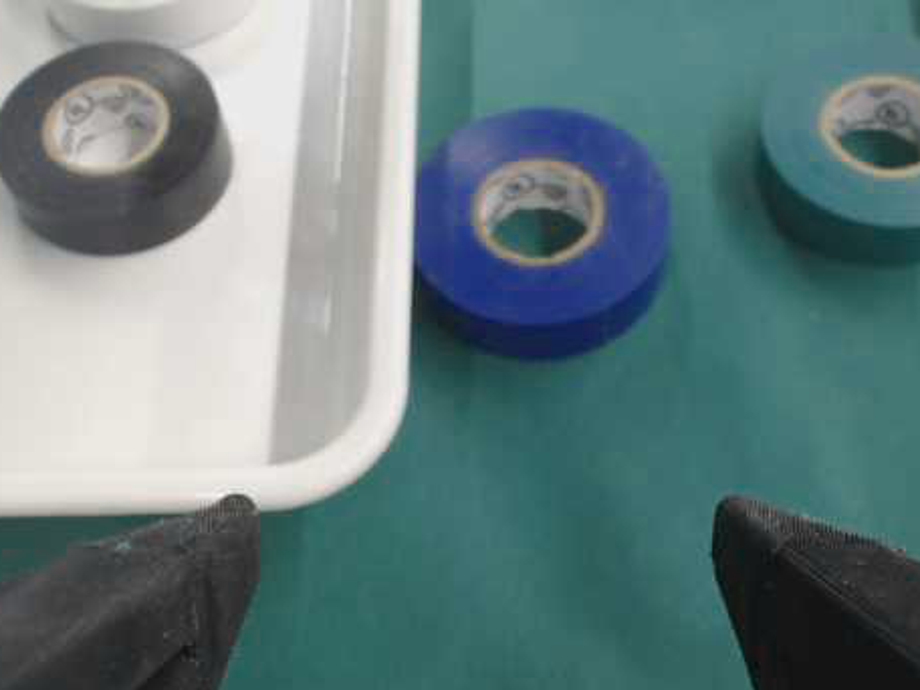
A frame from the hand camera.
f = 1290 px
How far is it from the blue roll at (x=515, y=303) over to the black tape roll at (x=111, y=146) in m? Number only. 0.141
I'm about to grab the black tape roll at (x=111, y=146). How wide is it in m? Number only. 0.064
Estimate the distance between the camera and the black tape roll at (x=111, y=146). I need it in m. Number only. 0.391
What's the depth of the blue roll at (x=515, y=303) in this frame in m? Number only. 0.343
